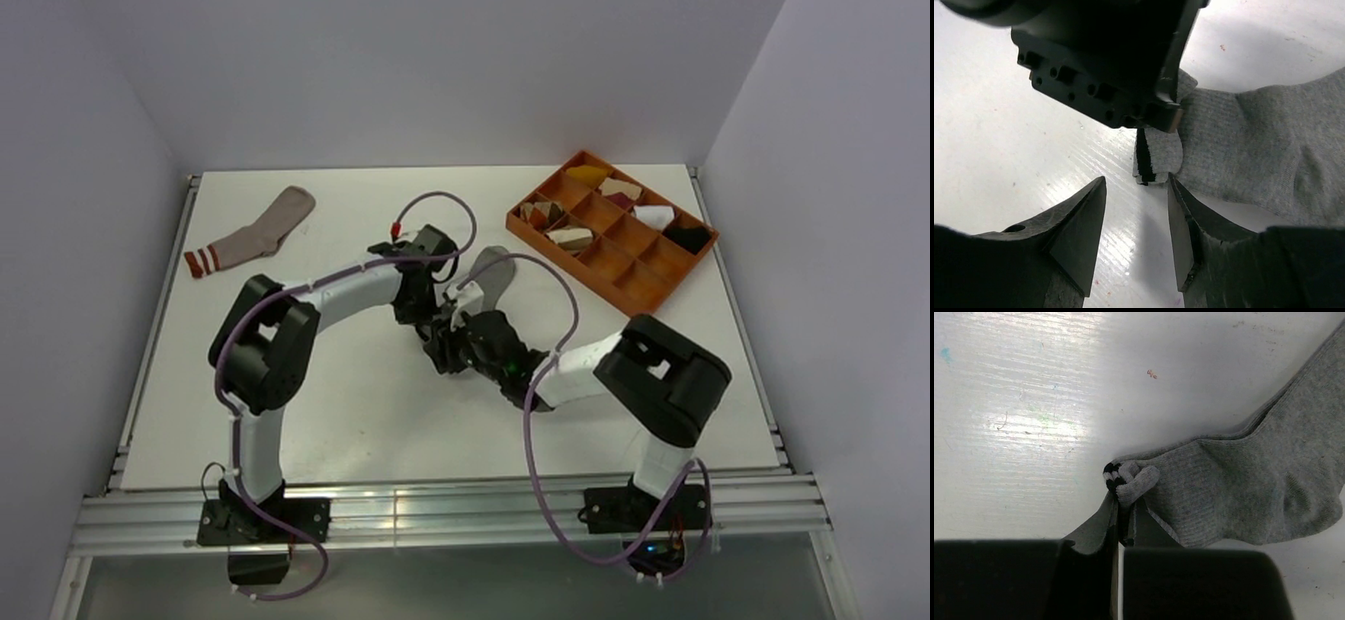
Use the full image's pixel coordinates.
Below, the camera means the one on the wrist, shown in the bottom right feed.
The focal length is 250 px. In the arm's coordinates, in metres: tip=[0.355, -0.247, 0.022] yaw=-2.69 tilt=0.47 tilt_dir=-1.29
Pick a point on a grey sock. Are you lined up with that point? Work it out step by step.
Grey sock: pixel (1242, 485)
Going straight down, the gripper lands at: (1127, 487)
Gap right in the picture ≈ 0.073 m
Gap up in the picture ≈ 0.002 m
Picture right, in the arm's axes = (cos(yaw), sin(yaw)) = (cos(-2.69), sin(-2.69)) = (-0.900, -0.436)
Picture up, in the arm's axes = (-sin(yaw), cos(yaw)) = (0.436, -0.900)
Move = gap right * picture right + gap up * picture up = 0.073 * (-0.900, -0.436) + 0.002 * (0.436, -0.900) = (-0.065, -0.034) m
Goal = tip + move = (0.355, -0.247) + (-0.065, -0.034) = (0.290, -0.281) m
Distance to move = sqrt((-0.065)^2 + (-0.034)^2) = 0.073 m
Lined up (within 0.02 m)? 0.073 >= 0.02, so no
